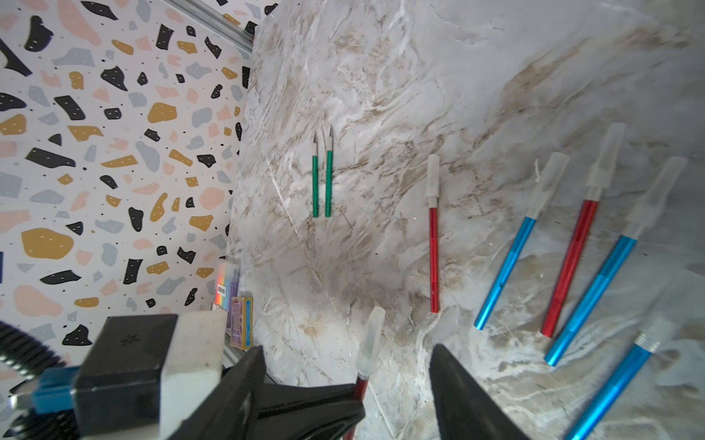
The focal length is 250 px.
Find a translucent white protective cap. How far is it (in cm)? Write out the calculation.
Pixel: (600, 175)
Edge pixels: (592, 199), (618, 123)
Span in the image = sqrt((618 - 592)^2 + (199 - 123)^2) = 80 px
Physical span: about 5.1 cm
Distance from the camera = focal length * physical span / span in the image = 250 * 5.1 / 80 = 15.9 cm
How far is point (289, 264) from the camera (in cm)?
41.9
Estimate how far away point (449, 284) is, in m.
0.233
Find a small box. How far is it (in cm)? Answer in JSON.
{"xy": [241, 306], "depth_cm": 49.4}
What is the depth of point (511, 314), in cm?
19.8
